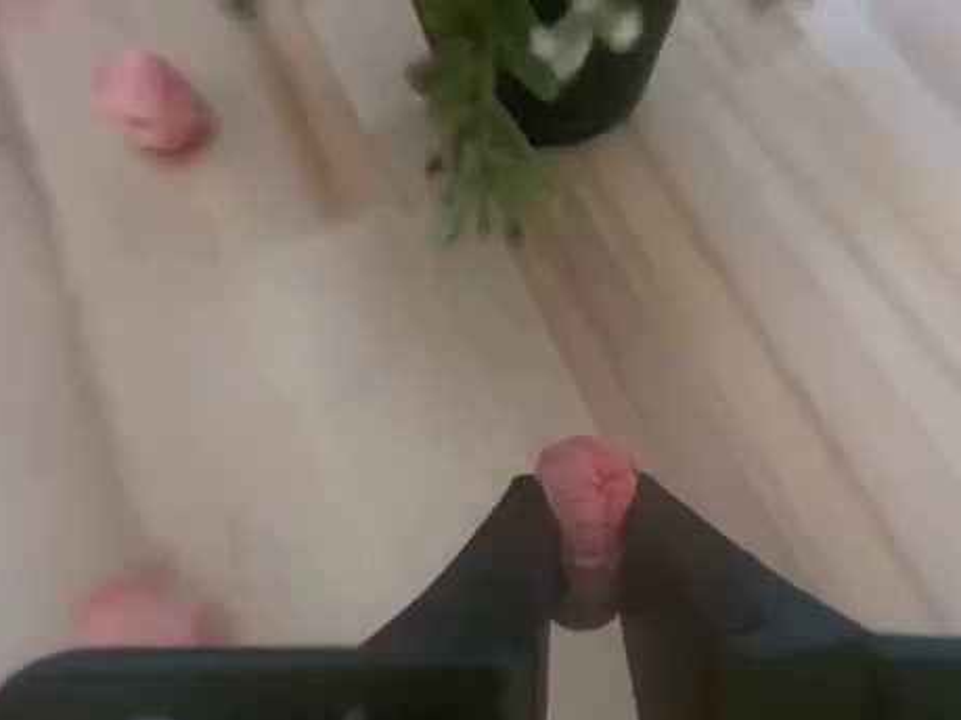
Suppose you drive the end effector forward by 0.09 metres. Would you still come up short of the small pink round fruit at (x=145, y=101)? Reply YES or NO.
YES
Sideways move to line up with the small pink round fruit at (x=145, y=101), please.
The lateral offset of the small pink round fruit at (x=145, y=101) from the gripper fingertips is 12.3 centimetres to the left.
